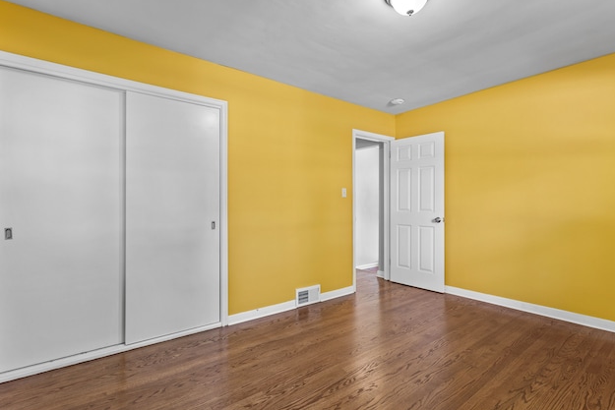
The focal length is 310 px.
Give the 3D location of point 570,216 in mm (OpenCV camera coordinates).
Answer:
(2636, 118, 3068)

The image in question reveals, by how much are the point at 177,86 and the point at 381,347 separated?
2921mm

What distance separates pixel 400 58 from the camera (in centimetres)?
287

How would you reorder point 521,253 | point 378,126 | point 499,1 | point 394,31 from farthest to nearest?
point 378,126, point 521,253, point 394,31, point 499,1

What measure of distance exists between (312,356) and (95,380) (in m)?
1.53

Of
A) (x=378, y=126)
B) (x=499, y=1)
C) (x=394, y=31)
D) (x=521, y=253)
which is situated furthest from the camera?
(x=378, y=126)

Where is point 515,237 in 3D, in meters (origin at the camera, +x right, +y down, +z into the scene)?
(2.36, 0.37, 3.47)

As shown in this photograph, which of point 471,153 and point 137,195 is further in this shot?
point 471,153

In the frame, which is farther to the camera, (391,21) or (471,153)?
(471,153)

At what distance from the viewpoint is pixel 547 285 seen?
3218mm

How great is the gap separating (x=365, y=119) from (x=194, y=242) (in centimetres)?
286

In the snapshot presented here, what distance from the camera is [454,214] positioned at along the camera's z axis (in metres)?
4.05

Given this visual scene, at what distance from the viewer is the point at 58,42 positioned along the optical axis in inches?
88.6

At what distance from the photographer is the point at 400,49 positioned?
271 cm

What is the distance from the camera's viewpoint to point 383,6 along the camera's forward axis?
2.09m

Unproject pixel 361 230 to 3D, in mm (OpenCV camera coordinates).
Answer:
(1104, 521, 6237)

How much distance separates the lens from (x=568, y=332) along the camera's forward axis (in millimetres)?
2825

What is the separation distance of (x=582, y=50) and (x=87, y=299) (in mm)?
4700

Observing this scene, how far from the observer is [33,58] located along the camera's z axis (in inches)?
84.7

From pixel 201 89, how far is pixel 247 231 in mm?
1457

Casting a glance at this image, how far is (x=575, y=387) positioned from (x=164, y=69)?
12.9 ft

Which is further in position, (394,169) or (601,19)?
(394,169)

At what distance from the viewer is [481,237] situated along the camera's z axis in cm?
377
